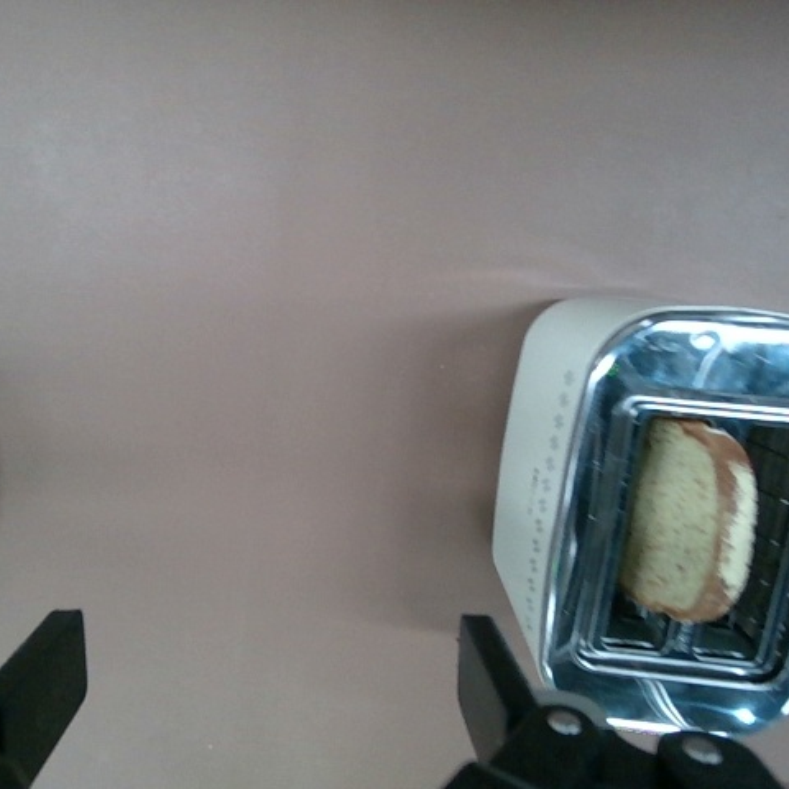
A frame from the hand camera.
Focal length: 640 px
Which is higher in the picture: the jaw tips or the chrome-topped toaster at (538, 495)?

the chrome-topped toaster at (538, 495)

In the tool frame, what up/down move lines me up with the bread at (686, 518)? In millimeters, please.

down: 21 millimeters

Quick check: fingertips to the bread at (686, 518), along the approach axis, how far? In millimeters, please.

roughly 156 millimeters

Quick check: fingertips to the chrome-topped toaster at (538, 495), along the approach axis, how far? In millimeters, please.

roughly 230 millimeters

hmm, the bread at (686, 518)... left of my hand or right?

right

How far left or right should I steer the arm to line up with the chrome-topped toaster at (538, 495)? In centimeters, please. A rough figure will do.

right: 15 centimeters

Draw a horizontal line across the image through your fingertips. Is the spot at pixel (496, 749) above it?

no

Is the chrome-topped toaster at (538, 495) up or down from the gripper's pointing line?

down

